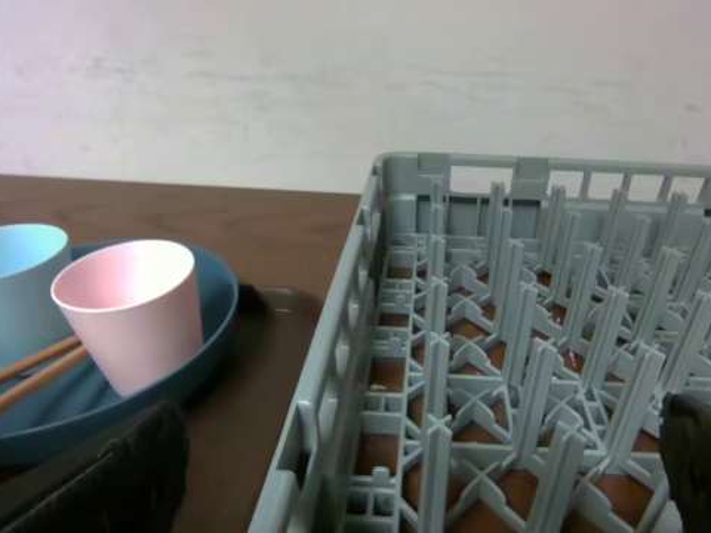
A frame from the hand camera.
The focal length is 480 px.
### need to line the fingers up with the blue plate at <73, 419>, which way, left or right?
Going by the photo, left.

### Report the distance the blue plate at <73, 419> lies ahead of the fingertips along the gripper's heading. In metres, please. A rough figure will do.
Approximately 0.11 metres.

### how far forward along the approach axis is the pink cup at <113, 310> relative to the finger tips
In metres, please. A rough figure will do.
The pink cup at <113, 310> is 0.15 metres ahead.

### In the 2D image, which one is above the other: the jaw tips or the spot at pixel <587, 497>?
The jaw tips appear above the spot at pixel <587, 497> in the 2D image.

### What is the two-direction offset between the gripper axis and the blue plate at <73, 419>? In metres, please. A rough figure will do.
To center the blue plate at <73, 419> on the tool axis, the gripper moves 0.17 metres to the left and 0.10 metres down.

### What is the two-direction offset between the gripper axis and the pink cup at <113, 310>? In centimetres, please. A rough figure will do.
The in-plane displacement from the gripper axis to the pink cup at <113, 310> amounts to 16 centimetres to the left and 6 centimetres down.

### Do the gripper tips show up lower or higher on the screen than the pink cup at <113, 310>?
The gripper tips are lower in the picture.

